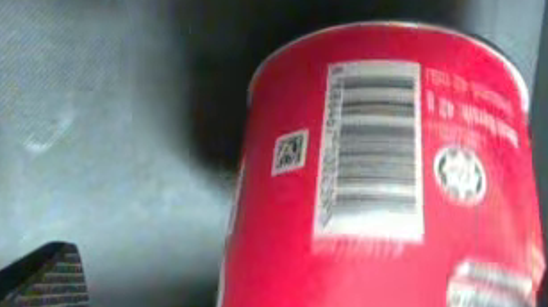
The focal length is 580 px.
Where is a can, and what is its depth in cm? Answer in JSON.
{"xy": [384, 265], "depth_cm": 9.2}
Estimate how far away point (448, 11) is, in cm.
17.7
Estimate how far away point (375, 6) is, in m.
0.17
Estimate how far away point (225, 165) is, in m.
0.17
